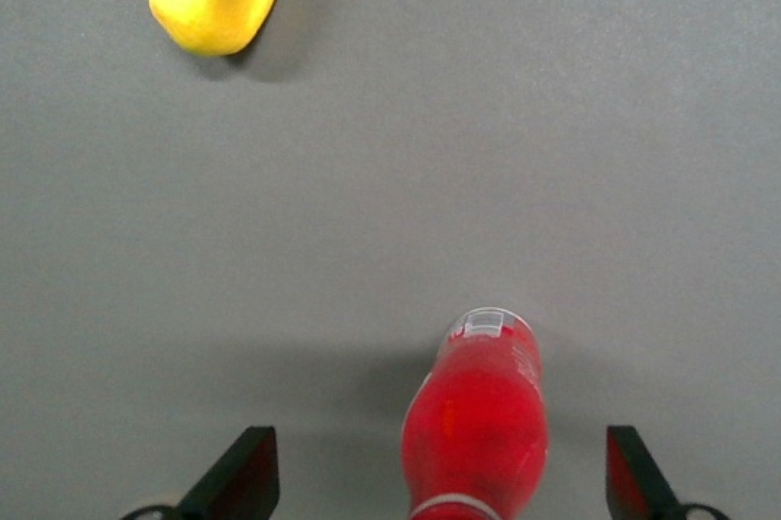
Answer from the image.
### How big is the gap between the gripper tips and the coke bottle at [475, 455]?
0.5 in.

